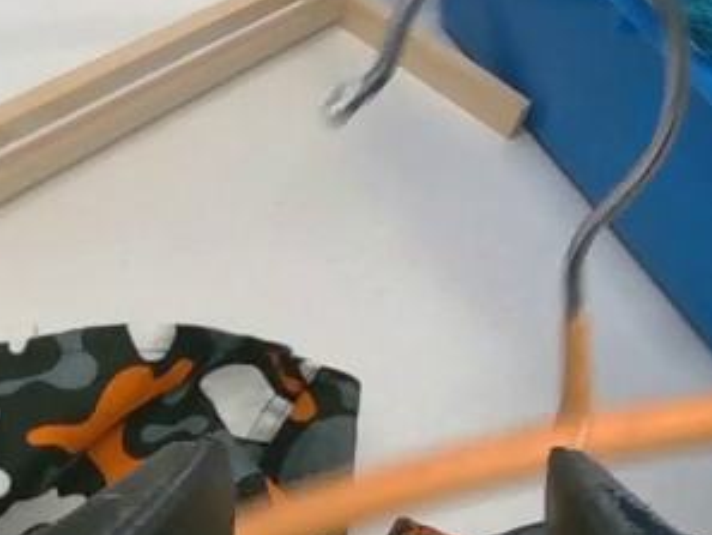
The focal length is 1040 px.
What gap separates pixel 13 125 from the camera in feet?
1.491

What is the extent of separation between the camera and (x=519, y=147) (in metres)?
0.607

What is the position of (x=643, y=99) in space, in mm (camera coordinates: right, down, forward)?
(142, -82, 511)

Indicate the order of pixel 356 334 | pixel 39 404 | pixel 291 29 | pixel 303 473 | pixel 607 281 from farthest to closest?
pixel 291 29 → pixel 607 281 → pixel 356 334 → pixel 303 473 → pixel 39 404

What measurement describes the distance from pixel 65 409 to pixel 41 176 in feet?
0.584

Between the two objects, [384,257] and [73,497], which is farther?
[384,257]

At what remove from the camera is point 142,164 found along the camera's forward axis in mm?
516

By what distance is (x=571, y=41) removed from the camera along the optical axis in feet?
1.801

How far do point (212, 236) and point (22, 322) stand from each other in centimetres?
10.1

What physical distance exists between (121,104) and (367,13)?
188 mm

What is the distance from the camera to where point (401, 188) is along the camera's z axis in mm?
555

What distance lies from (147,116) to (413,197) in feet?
0.463

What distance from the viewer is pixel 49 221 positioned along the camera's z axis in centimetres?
47.5

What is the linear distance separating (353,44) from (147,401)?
33.0 centimetres

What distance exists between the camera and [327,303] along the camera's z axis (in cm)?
48.3

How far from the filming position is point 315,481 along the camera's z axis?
39.6 cm

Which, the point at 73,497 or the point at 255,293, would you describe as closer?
the point at 73,497

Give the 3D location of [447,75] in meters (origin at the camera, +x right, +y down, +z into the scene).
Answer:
(0.054, -0.112, 0.621)

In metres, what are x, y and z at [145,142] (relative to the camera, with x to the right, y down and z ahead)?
(-0.104, -0.061, 0.528)

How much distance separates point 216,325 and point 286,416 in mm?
74

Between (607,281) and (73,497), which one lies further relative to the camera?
(607,281)

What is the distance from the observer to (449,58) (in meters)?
0.615

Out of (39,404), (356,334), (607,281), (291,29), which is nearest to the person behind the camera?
(39,404)
